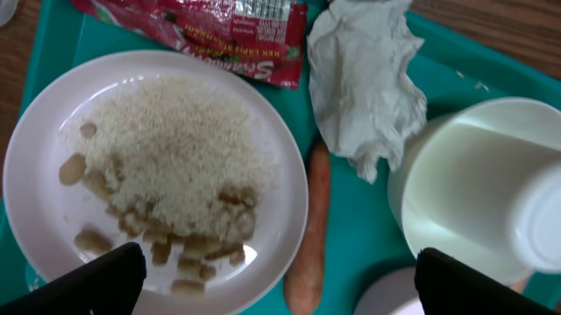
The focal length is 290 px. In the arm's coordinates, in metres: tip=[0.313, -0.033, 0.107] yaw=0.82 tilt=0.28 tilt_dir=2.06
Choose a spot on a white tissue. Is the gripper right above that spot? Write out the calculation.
White tissue: pixel (369, 101)
Going straight down, the gripper lands at: (266, 177)
Gap right in the image ≈ 0.056 m
Gap up in the image ≈ 0.052 m
Image right, in the arm's axes = (cos(yaw), sin(yaw)) = (cos(0.82), sin(0.82)) = (0.682, 0.731)
Image up, in the arm's axes = (-sin(yaw), cos(yaw)) = (-0.731, 0.682)
Move = gap right · image right + gap up · image up = 0.056 · (0.682, 0.731) + 0.052 · (-0.731, 0.682) = (0.000, 0.076) m
Target = tip + move = (0.313, -0.033) + (0.000, 0.076) = (0.313, 0.043) m
Distance to move = √(0.000² + 0.076²) = 0.076 m
Lined up (within 0.02 m)? 0.076 ≥ 0.02, so no
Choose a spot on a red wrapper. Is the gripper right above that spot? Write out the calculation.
Red wrapper: pixel (242, 34)
Going straight down, the gripper lands at: (266, 177)
Gap right in the image ≈ -0.015 m
Gap up in the image ≈ 0.093 m
Image right, in the arm's axes = (cos(yaw), sin(yaw)) = (cos(0.82), sin(0.82)) = (0.682, 0.731)
Image up, in the arm's axes = (-sin(yaw), cos(yaw)) = (-0.731, 0.682)
Move = gap right · image right + gap up · image up = -0.015 · (0.682, 0.731) + 0.093 · (-0.731, 0.682) = (-0.078, 0.052) m
Target = tip + move = (0.313, -0.033) + (-0.078, 0.052) = (0.235, 0.019) m
Distance to move = √((-0.078)² + 0.052²) = 0.094 m
Lined up (within 0.02 m)? 0.094 ≥ 0.02, so no
